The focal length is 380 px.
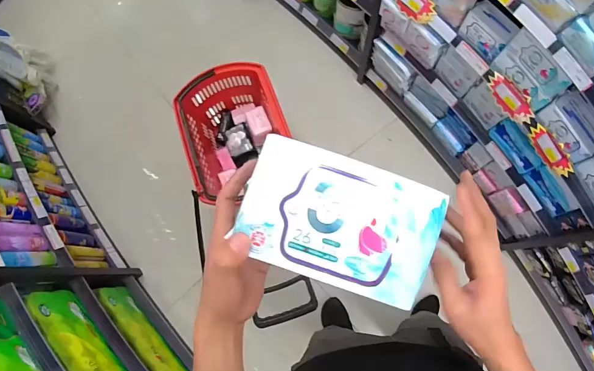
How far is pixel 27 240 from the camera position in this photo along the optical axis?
36.10 inches

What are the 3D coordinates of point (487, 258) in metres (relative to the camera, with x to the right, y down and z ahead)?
(0.160, 0.056, 0.282)

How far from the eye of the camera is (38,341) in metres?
0.632

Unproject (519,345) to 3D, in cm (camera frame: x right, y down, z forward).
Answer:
(21.7, 14.5, 29.3)

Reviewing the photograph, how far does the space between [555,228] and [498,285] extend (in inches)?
36.65

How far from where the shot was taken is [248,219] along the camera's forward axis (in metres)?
0.297

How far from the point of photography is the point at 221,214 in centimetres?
34.9

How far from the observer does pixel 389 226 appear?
0.284 metres

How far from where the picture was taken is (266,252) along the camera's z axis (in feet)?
0.954

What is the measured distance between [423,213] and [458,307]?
9.0 cm

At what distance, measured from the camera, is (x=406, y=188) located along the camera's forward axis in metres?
0.288

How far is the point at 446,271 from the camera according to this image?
0.308 meters

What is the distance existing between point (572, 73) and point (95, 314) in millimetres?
1389

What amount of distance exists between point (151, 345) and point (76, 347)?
0.369 m

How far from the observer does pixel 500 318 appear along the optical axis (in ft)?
0.917

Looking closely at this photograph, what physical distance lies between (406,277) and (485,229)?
0.086 m

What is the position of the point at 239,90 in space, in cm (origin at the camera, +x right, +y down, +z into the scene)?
(-21.0, -35.5, 134.0)
